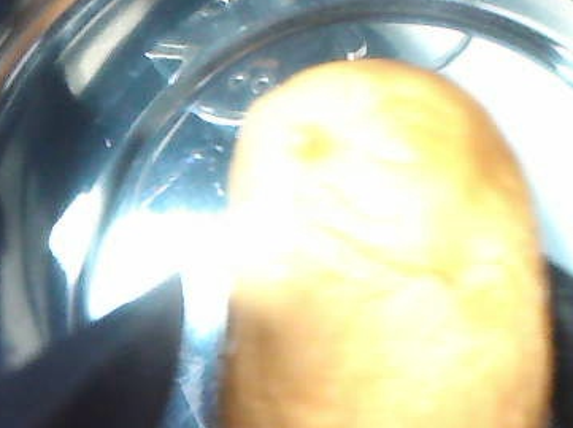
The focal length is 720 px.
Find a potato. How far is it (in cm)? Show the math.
Position in the image: (384, 273)
Opposite edges: (230, 276), (545, 276)
Apparent size = 545 - 230 = 315 px
Actual size ~ 4.4 cm
Depth = focal length * actual size / apparent size = 720 * 4.4 / 315 = 10.1 cm
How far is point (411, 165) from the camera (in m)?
0.10
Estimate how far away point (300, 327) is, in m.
0.09
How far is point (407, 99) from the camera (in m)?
0.11
